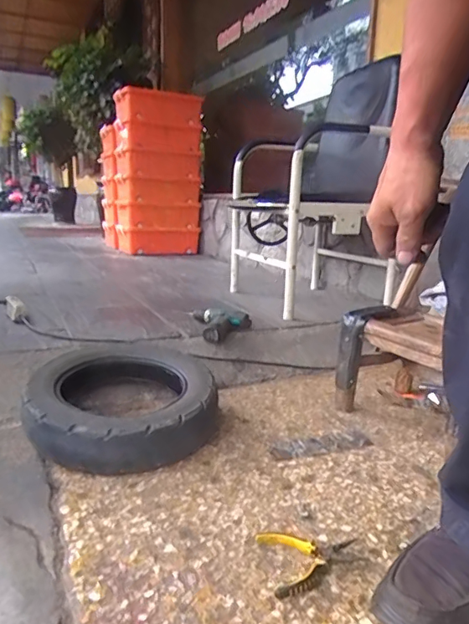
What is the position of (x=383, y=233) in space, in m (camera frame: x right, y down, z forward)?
(0.156, -0.082, 0.499)

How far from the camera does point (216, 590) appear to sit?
614 mm

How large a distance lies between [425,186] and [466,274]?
5.14 inches

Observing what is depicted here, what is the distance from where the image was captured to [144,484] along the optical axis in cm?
83.0

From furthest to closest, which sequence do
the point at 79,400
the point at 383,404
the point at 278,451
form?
the point at 383,404 > the point at 79,400 > the point at 278,451

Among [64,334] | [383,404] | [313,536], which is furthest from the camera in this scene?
[64,334]

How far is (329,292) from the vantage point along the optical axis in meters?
2.005

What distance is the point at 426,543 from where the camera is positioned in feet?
1.714

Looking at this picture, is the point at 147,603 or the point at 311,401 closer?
the point at 147,603

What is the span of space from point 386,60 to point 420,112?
1.430 meters

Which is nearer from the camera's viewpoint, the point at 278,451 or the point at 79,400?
the point at 278,451

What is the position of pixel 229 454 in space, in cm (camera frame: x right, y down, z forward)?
(-1.1, 27.9, 93.2)

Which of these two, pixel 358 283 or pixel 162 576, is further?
pixel 358 283

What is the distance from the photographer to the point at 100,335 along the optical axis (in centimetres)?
132.0

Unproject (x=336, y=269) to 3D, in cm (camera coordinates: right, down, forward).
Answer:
(43.1, -17.9, 202.4)

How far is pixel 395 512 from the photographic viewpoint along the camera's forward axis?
775mm

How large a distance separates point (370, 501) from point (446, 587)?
0.341 metres

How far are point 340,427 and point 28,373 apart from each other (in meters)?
0.740

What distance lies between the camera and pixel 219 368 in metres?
1.268

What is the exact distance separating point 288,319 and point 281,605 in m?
1.015

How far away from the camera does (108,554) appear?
26.36 inches

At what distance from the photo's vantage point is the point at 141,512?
762 mm

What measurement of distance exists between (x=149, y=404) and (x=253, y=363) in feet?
1.037
